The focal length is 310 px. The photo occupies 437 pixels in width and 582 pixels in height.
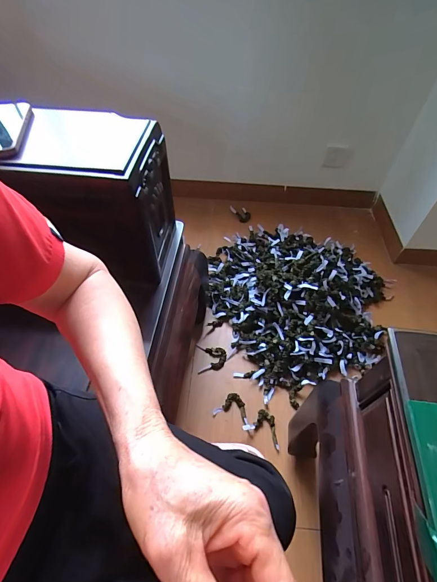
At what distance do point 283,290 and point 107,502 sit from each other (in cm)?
72.2

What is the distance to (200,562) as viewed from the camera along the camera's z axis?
160mm

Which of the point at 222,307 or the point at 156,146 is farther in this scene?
the point at 222,307

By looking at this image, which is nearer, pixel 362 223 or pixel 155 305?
pixel 155 305

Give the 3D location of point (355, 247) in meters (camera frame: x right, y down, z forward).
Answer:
(0.545, -0.171, 1.252)

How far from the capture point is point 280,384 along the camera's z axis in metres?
0.945

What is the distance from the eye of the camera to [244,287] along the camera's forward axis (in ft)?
3.545

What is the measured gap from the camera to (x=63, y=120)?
1157mm

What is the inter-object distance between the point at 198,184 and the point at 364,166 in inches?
26.16

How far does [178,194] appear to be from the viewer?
137.6cm

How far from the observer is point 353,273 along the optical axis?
41.97 inches

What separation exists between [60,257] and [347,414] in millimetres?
473

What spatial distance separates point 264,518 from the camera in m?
0.168

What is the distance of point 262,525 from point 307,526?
0.748 m

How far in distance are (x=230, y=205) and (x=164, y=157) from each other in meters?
0.796

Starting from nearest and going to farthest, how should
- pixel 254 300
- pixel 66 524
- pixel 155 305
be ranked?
pixel 66 524 → pixel 155 305 → pixel 254 300

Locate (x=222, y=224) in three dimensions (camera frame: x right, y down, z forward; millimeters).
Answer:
(16, -296, 1394)

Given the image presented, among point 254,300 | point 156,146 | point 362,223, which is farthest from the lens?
point 362,223

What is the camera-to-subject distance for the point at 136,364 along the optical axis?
258mm

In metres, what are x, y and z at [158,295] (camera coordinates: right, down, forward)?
(-0.129, 0.010, 0.678)

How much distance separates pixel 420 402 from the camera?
1.100 ft

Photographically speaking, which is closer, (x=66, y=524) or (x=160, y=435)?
(x=160, y=435)

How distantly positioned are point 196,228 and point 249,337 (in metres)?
0.594
